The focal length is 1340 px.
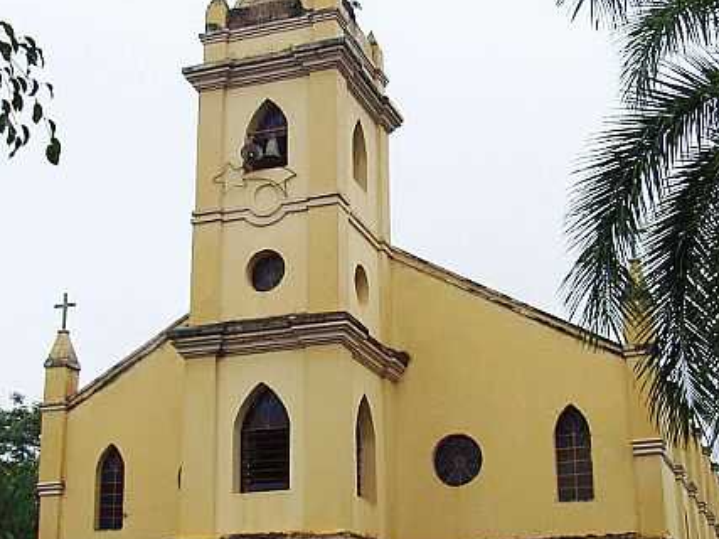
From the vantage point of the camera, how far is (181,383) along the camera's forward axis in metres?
27.2

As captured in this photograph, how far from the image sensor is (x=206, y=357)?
80.1 ft

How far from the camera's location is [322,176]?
81.6ft

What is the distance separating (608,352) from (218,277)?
7371 millimetres

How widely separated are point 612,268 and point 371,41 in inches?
637

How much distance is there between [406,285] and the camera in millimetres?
26706

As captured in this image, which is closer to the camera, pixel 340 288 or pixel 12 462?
pixel 340 288

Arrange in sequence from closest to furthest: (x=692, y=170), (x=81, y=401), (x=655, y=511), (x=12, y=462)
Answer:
(x=692, y=170) < (x=655, y=511) < (x=81, y=401) < (x=12, y=462)

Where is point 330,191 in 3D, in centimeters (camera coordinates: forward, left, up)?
(2466, 53, 144)

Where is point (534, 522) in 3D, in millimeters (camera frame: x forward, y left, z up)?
(24180, -3154, -4568)

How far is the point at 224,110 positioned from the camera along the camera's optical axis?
26.3 m

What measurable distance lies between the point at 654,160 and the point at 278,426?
40.8 feet

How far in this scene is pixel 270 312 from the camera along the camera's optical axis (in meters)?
24.5

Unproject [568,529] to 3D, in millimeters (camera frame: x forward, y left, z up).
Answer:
(23939, -3722, -4641)

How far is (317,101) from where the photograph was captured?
25.4 m

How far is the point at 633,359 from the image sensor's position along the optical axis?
24.1 meters

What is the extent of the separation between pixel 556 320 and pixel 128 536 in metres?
9.42

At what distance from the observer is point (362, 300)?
83.8ft

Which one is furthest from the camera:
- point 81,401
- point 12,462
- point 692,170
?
point 12,462

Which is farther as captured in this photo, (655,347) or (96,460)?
(96,460)

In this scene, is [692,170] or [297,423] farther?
[297,423]

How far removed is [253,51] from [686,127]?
1477 cm

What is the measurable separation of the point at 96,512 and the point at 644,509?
35.7ft
